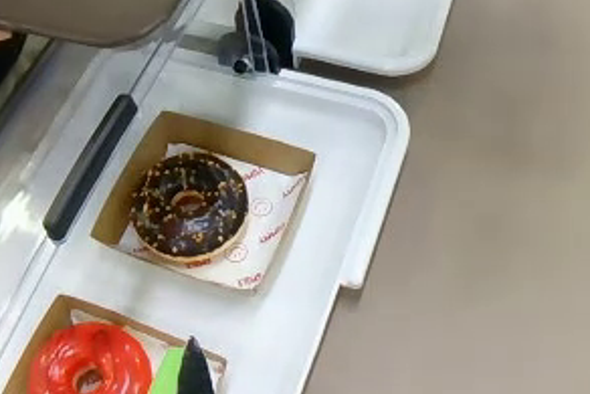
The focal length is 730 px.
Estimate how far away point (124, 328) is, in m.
0.497
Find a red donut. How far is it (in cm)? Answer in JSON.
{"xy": [91, 372], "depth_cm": 47.9}
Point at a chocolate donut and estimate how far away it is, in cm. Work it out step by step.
Position in the image: (190, 201)
Opposite edges: (132, 207), (247, 207)
Apparent size = 247 - 132 = 115 px
Actual size: about 9.0 cm
Depth = focal length * actual size / apparent size = 730 * 9.0 / 115 = 57.1 cm
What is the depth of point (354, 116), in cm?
62.4
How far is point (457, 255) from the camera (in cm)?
56.5
